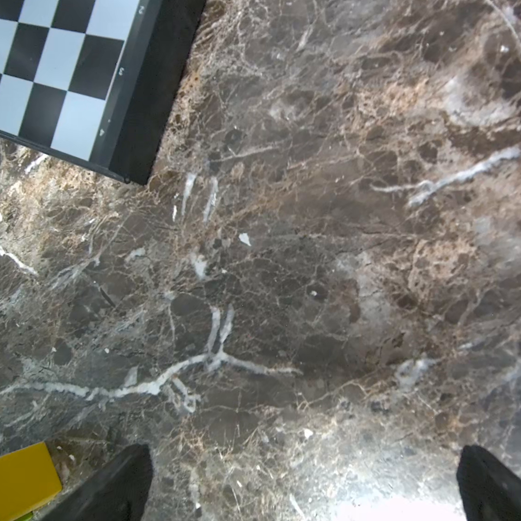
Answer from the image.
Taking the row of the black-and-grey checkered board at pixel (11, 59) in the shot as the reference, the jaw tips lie below it.
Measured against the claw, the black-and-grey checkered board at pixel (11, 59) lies left.
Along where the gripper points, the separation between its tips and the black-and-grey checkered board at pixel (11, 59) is 6.7 inches.
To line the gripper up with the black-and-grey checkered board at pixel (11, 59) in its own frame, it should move 7.3 inches to the left and 4.5 inches up.
